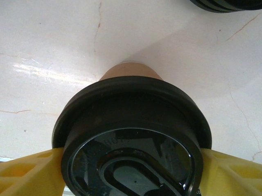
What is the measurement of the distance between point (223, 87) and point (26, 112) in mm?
221

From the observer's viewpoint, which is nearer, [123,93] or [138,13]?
[123,93]

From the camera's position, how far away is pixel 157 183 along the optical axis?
0.266ft

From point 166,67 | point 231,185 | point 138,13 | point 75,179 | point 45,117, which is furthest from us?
point 45,117

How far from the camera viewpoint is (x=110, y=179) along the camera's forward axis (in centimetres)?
8.1

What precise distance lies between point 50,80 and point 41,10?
0.211 ft

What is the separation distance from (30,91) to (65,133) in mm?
111

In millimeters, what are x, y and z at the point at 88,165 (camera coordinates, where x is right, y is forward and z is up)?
(-20, 79, -33)

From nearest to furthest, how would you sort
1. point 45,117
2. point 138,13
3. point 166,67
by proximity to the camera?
point 138,13 < point 166,67 < point 45,117

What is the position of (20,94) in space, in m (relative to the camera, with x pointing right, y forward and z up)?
(-0.117, 0.170, 0.004)

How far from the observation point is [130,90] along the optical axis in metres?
0.08

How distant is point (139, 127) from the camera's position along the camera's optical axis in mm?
67

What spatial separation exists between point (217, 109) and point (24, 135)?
0.23m

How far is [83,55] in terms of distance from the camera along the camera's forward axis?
154mm

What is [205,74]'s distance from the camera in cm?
16.8

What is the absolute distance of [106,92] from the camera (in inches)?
3.01

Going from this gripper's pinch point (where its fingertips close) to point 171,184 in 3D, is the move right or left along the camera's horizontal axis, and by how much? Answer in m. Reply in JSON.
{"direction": "right", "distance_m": 0.020}

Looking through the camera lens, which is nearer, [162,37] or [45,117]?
[162,37]

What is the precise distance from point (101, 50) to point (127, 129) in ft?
0.34

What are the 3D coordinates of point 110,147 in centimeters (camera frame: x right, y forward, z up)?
(-0.9, 7.5, -2.3)

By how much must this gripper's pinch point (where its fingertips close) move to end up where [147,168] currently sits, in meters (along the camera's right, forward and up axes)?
(0.007, -0.016, -0.001)

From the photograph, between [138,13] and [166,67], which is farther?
[166,67]

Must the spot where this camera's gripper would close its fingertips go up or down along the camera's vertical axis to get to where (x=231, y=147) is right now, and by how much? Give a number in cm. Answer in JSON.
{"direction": "down", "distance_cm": 3.5}

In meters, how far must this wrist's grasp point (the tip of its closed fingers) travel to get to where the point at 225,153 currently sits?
0.19

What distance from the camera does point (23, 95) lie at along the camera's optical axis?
0.562 feet

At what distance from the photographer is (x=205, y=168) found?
79 millimetres

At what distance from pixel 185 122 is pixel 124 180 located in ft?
0.14
